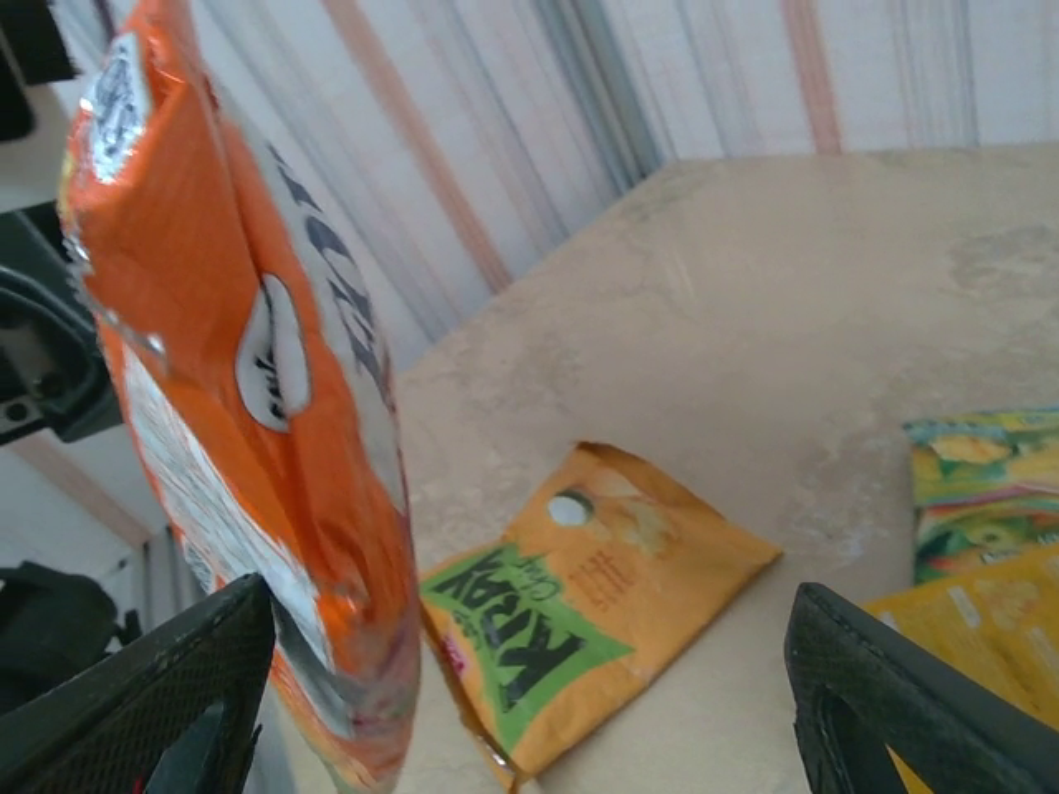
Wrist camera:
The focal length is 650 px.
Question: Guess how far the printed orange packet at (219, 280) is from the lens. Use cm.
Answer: Roughly 8 cm from the viewpoint.

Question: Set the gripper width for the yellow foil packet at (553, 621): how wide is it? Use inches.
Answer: Just about 5 in.

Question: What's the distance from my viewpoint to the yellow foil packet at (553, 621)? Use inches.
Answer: I'd estimate 14 in.

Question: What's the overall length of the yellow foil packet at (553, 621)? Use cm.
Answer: 17 cm, roughly.

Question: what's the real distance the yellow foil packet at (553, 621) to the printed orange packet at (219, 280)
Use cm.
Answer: roughly 30 cm

